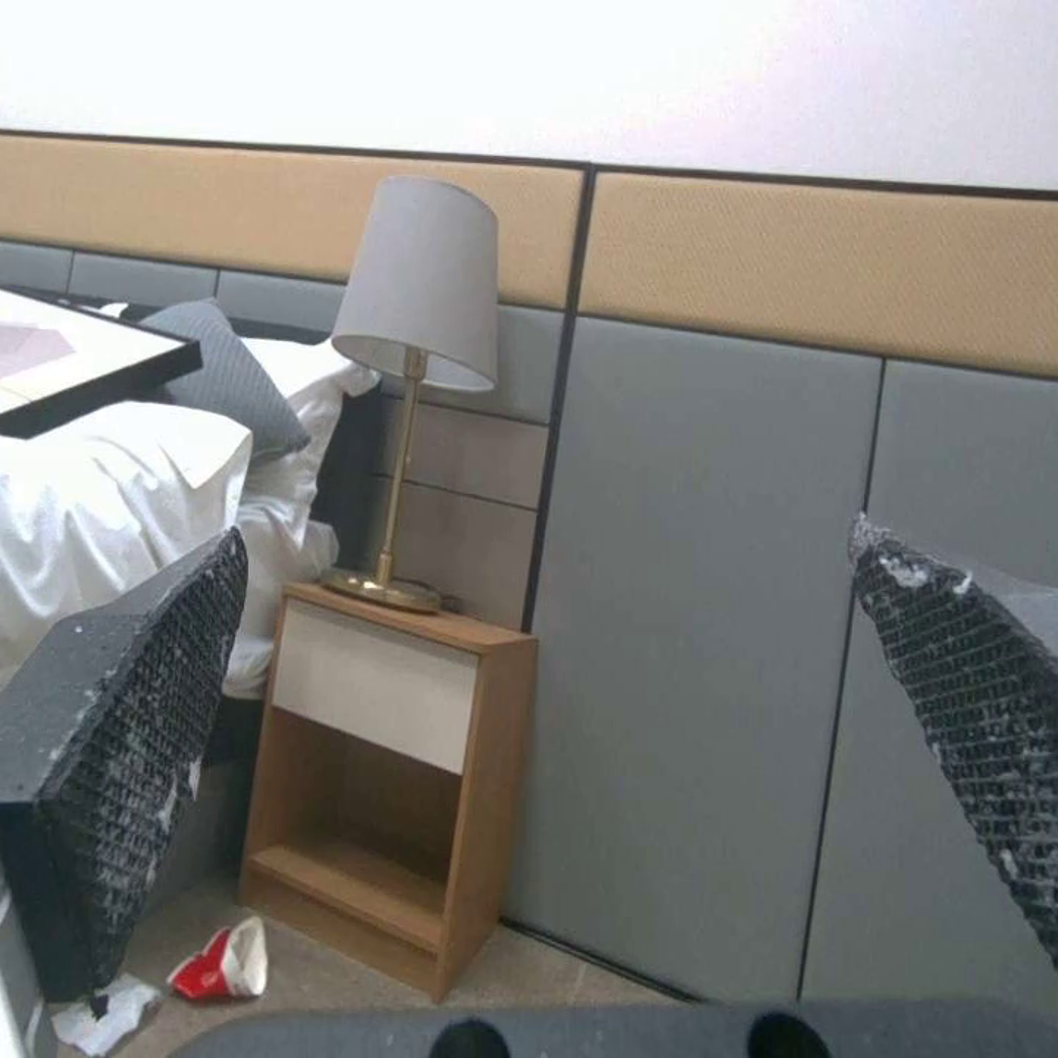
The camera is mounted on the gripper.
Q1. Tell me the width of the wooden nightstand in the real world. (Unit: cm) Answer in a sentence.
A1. The true width of the wooden nightstand is 48 centimeters.

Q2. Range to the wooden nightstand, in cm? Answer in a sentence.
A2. Measured from the camera, the wooden nightstand is 147 centimeters away.

